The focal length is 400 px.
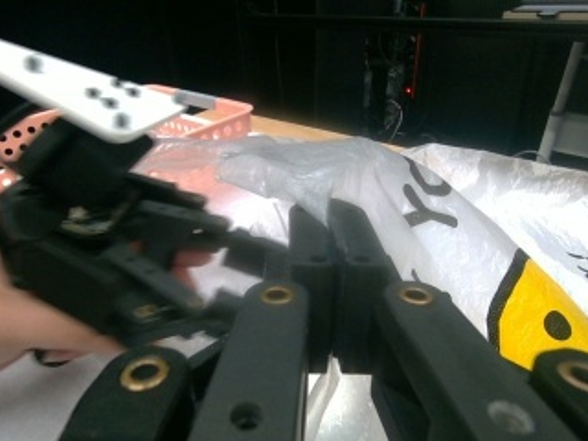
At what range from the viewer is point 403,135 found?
75.37 inches

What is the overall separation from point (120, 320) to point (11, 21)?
1.086m

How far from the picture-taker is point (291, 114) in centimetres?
161.0

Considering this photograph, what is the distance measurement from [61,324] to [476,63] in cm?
177.4

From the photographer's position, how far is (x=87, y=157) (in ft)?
0.494

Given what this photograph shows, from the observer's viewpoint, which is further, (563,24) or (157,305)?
(563,24)

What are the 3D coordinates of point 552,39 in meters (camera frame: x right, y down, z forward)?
(0.567, -0.398, 0.875)

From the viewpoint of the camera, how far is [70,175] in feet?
0.501

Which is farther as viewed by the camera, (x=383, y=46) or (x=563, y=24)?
(x=383, y=46)

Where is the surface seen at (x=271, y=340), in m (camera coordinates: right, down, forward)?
(-0.004, 0.019, 0.063)

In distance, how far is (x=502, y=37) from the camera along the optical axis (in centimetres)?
92.7

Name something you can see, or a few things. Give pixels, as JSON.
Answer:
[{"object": "crinkled clear plastic bag", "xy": [474, 221]}]

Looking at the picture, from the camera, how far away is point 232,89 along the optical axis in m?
1.535

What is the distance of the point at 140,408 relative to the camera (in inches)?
2.04

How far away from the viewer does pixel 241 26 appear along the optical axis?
141.3 centimetres

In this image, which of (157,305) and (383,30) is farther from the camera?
(383,30)

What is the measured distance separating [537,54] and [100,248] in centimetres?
164.9
